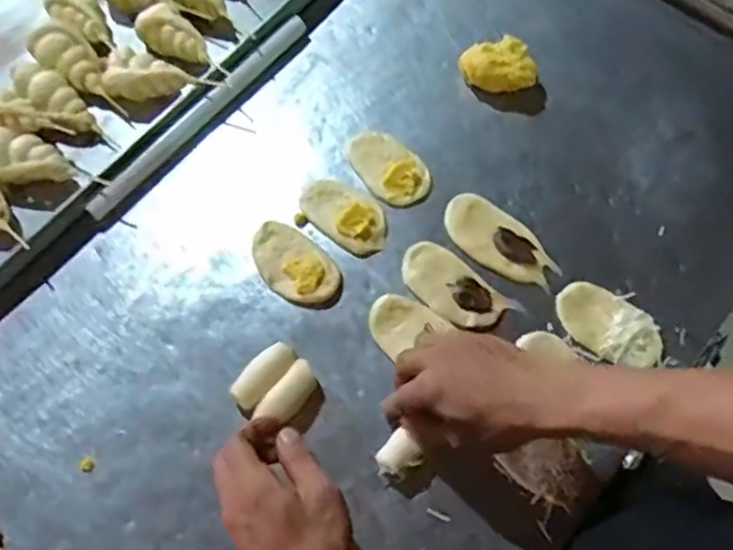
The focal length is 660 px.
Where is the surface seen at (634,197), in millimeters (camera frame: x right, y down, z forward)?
(253, -73, 615)

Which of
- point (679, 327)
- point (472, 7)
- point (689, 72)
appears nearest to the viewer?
point (679, 327)

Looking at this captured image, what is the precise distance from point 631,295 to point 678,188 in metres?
0.120

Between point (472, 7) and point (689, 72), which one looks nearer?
point (689, 72)

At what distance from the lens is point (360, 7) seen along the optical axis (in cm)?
73.3

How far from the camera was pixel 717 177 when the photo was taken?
0.616 meters

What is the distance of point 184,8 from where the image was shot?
0.703 meters

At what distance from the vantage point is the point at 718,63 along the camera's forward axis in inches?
25.72

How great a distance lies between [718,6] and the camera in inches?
26.22

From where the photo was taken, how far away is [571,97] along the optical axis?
26.18 inches

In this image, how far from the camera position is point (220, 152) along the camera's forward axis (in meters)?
0.669

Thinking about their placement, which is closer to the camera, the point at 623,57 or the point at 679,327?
the point at 679,327

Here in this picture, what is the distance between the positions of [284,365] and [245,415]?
51 millimetres

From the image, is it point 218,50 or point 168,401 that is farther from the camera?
point 218,50

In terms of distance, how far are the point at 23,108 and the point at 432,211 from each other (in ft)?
1.303

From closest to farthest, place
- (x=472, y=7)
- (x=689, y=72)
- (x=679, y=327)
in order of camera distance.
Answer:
(x=679, y=327)
(x=689, y=72)
(x=472, y=7)

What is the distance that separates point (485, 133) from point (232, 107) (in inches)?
10.12

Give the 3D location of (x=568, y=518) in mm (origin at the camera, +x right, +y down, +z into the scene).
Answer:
(157, 190, 509)

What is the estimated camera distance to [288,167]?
0.659m

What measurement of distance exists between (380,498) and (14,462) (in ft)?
0.990

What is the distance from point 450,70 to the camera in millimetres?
692

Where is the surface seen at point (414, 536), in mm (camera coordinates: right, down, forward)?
(38, 206, 521)

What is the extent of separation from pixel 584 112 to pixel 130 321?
0.479 metres
